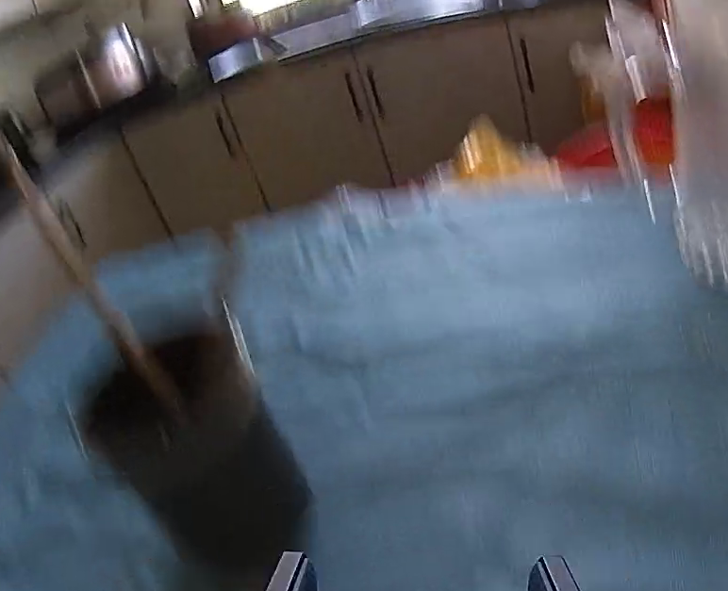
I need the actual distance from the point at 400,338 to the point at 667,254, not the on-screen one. 19.4 centimetres
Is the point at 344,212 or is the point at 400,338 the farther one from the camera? the point at 344,212
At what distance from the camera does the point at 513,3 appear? 119.1 centimetres
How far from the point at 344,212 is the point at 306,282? 11.8 centimetres
